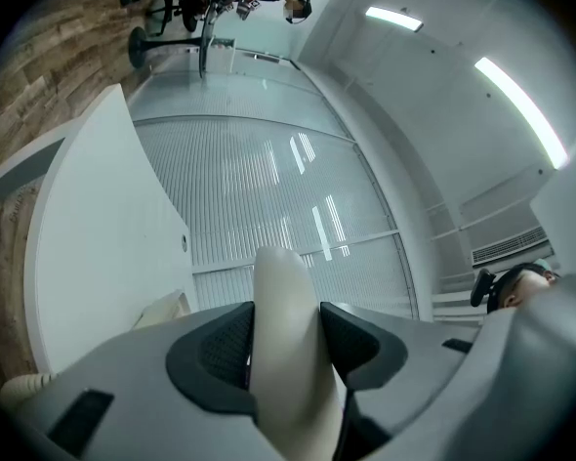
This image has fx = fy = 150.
<question>Tell me how far it is between the slatted wall near (269, 177) and the surface at (205, 173). Measure in millimetres.</question>
<answer>380 mm</answer>
<question>Tell me how far it is between the surface at (358, 140) and the surface at (349, 153). Measure in millimetres.</question>
<answer>408 mm</answer>
<question>Tell me how far it is between the surface at (237, 148) and the surface at (307, 230). Measure in millimetres.</question>
<answer>688 mm</answer>
<question>Tell me how far it is between the surface at (250, 283) and the surface at (172, 162). Measure in millimetres.</question>
<answer>804 mm</answer>
<question>Range to the surface at (205, 173) in millimetres?</question>
<answer>737 mm</answer>
<question>In this photo, does the surface at (307, 230) lie less than 1800 mm from the point the shot was taken from? (yes/no)</question>
<answer>yes</answer>
